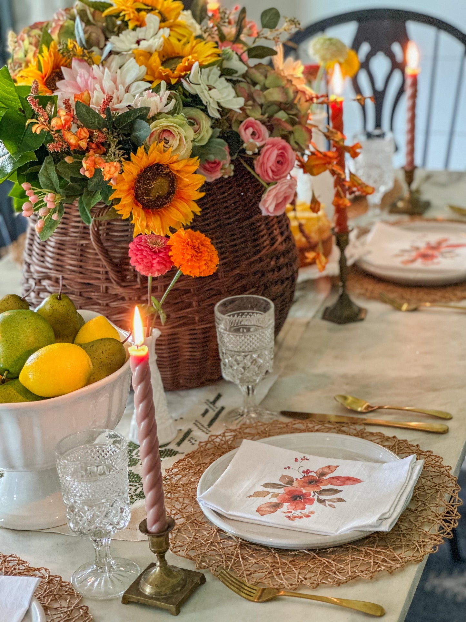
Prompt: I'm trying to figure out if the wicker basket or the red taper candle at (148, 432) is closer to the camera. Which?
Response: Closer: the red taper candle

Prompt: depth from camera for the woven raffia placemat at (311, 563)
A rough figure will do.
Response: I'd say 1.3 m.

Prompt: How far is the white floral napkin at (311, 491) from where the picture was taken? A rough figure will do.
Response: Approximately 1.4 m.

